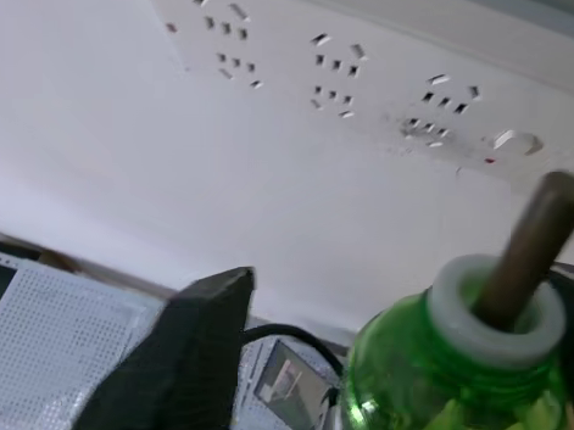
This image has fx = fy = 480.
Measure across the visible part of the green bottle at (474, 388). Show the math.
Real size ≈ 3.9 cm
Edges: (341, 400), (561, 381)
Size in pixels = √((561 − 341)² + (400 − 381)²) = 221 px
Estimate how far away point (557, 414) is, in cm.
8.0
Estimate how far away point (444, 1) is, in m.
0.149
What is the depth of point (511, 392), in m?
0.075
